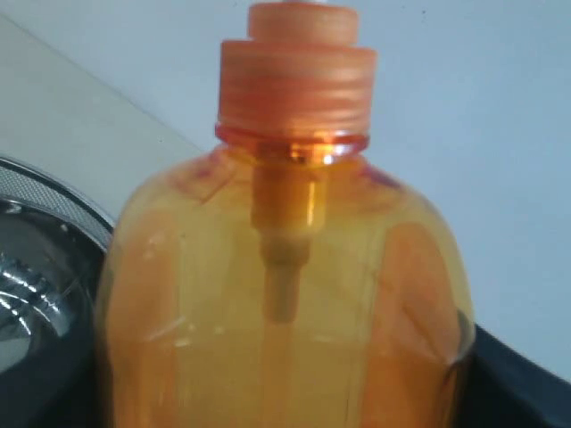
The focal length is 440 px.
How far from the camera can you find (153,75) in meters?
0.535

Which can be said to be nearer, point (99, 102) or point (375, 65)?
point (375, 65)

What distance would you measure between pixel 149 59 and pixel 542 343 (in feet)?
1.816

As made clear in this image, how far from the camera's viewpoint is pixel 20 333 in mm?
218

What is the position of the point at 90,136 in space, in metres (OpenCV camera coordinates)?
(-0.202, -0.062, 0.461)

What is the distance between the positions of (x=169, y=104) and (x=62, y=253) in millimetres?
344

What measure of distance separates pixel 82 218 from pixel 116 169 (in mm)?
199

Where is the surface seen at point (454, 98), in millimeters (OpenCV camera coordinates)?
(165, -95, 429)

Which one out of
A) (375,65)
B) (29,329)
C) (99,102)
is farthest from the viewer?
(99,102)

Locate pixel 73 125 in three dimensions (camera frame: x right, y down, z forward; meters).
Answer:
(-0.221, -0.074, 0.464)

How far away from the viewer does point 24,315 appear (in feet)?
0.726

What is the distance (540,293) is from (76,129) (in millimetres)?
515

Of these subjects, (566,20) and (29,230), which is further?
(566,20)

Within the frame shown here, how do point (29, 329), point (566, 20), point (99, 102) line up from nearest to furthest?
point (29, 329) → point (566, 20) → point (99, 102)

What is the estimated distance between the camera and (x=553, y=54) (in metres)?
0.388

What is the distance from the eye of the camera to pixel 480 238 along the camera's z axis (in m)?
0.469

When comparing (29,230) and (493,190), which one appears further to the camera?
(493,190)

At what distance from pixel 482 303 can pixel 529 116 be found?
0.212m

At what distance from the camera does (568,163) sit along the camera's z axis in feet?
1.359

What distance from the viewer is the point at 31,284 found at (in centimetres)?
22.6

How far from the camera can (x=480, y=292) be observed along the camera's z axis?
49.1 centimetres

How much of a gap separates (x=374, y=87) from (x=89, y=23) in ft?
1.163

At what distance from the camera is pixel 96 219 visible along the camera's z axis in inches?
9.82
